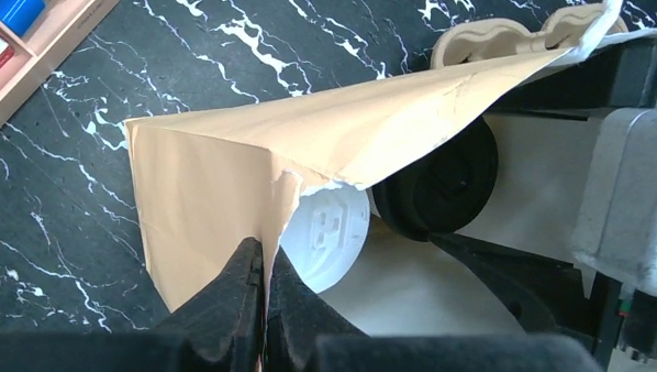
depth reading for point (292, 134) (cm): 14.0
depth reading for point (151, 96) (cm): 36.6
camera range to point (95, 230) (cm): 35.0
